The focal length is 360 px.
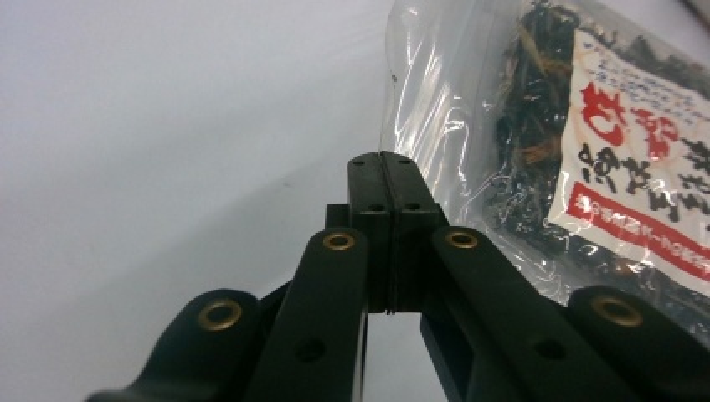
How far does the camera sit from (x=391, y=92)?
0.148 meters

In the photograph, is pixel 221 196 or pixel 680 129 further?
pixel 680 129

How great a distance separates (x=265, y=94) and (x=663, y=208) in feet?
0.528

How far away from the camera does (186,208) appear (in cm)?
11.9

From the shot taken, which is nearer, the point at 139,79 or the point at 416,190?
the point at 416,190

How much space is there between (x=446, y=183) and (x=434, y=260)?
6.4 cm

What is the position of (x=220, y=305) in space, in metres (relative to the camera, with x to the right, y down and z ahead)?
(-0.022, 0.017, 0.060)

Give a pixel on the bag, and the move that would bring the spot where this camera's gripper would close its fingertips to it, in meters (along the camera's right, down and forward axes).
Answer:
[536, 158], offset (0.065, -0.012, 0.031)

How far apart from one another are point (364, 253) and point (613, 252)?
0.363 feet

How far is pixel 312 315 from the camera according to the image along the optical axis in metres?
0.057

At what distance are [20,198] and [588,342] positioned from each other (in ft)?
0.484

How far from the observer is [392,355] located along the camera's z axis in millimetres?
120

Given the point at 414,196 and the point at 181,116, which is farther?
the point at 181,116

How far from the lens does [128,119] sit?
0.405 ft

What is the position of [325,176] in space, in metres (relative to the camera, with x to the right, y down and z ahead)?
(-0.011, -0.009, 0.133)

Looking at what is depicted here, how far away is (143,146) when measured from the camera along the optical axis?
0.122 m

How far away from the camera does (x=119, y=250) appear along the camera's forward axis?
11.0 centimetres

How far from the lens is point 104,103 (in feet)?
0.404
